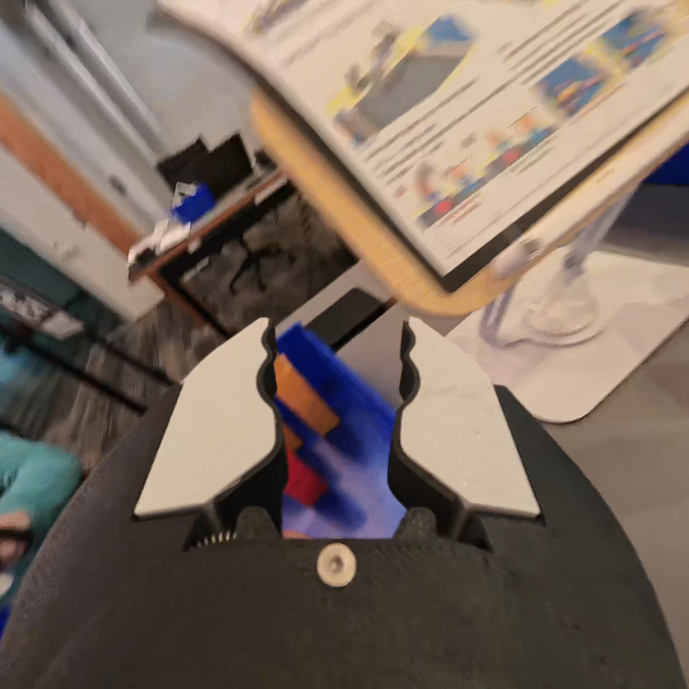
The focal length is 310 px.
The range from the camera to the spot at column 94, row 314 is four hundred fifty-five centimetres.
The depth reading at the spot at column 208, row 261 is three hundred eighty-nine centimetres.
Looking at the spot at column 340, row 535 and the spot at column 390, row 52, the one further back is the spot at column 340, row 535.
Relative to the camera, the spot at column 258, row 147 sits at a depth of three hundred eighty-five centimetres.
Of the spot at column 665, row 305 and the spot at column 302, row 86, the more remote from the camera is the spot at column 665, row 305.
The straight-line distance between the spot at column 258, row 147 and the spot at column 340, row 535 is four hundred fifty-two centimetres.
